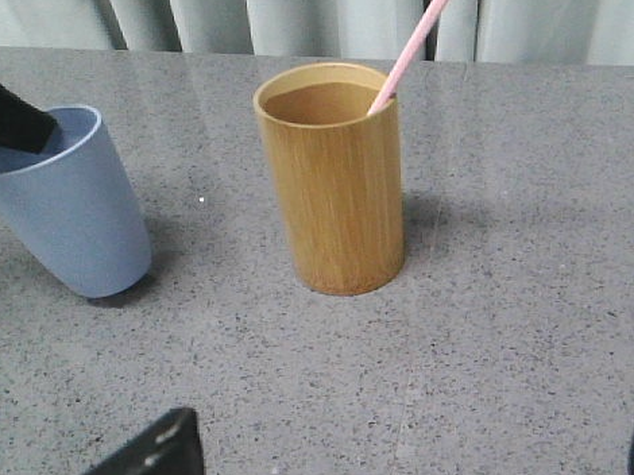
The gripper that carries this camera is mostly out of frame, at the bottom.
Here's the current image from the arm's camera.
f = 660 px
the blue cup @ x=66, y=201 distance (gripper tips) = 320 mm
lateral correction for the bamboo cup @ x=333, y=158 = left
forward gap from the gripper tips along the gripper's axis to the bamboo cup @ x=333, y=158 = 264 mm
